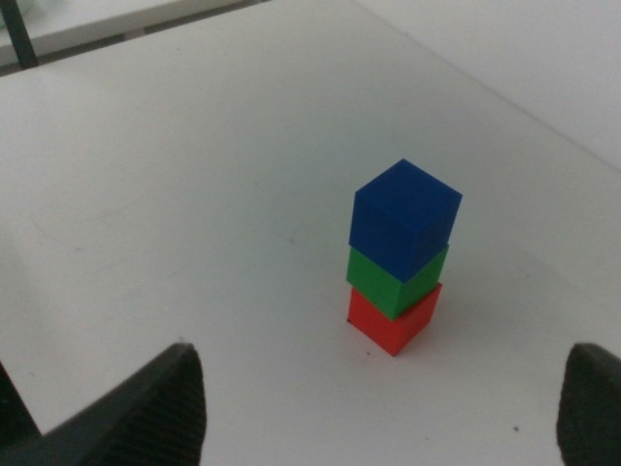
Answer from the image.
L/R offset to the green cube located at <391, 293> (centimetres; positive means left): -2
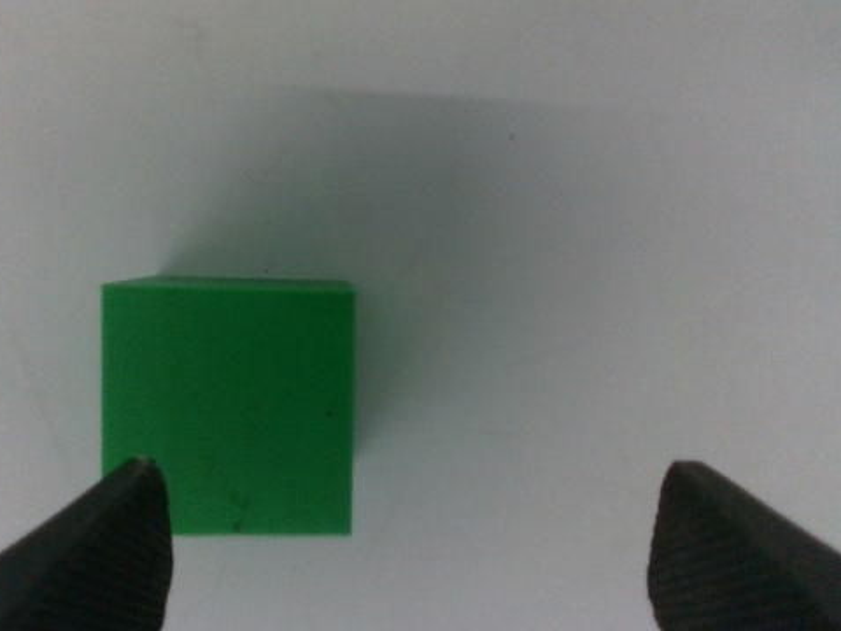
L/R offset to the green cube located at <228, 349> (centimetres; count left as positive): +3
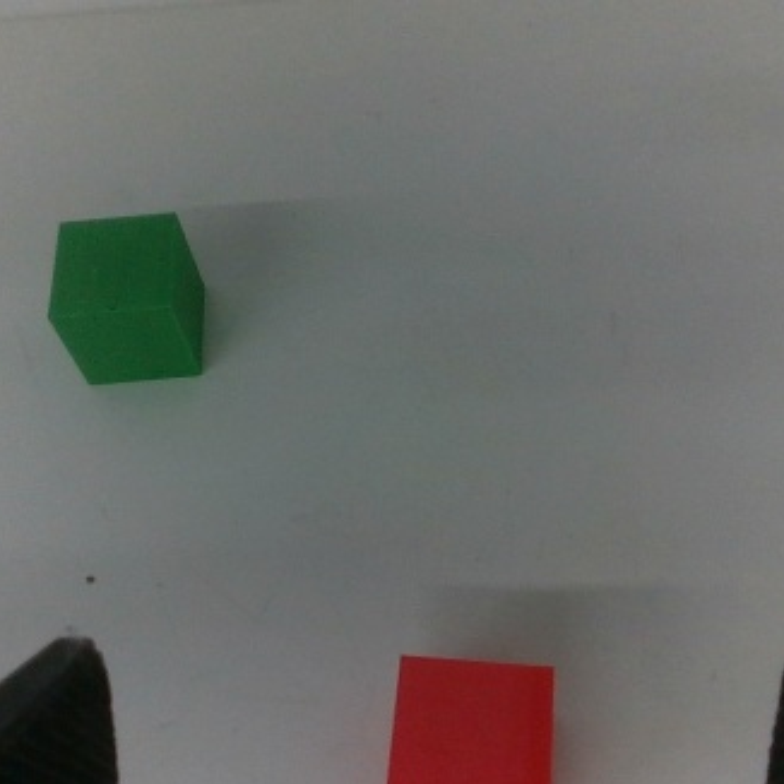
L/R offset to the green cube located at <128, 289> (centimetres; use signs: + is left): +11
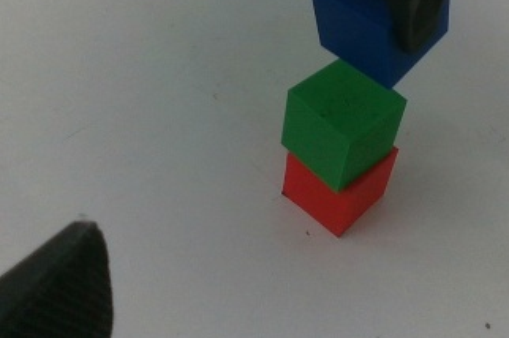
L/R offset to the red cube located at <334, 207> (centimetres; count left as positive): -2
